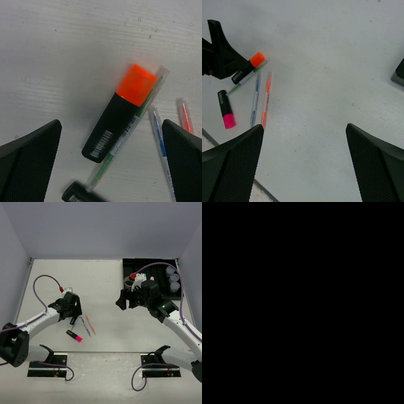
Which of the two, the thin green pen at (107,163) or the orange highlighter at (122,114), is closer to the fingers of the gripper? Answer in JSON.
Answer:
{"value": "orange highlighter"}
Compared with the jaws, is the orange pen at (185,116) on the left or the right? Answer in JSON.
Answer:
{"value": "right"}
How far should I advance the hand so its fingertips are level with the orange pen at (185,116)? Report lengths in mm. Answer in JSON.
Answer:
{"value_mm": 39}
